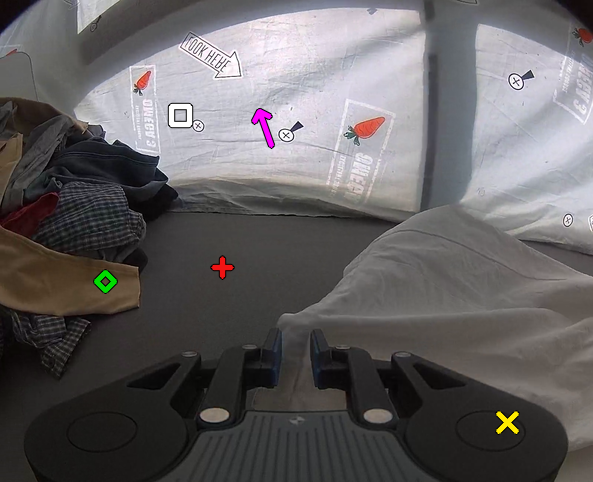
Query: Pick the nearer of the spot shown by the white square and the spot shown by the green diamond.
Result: The spot shown by the green diamond
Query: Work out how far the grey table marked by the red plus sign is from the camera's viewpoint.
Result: 39.3 centimetres
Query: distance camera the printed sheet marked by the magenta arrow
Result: 42.5 centimetres
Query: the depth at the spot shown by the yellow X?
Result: 4.6 centimetres
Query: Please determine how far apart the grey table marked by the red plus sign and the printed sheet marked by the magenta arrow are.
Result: 27.8 centimetres
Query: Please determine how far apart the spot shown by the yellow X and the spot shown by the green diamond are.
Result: 45.0 centimetres
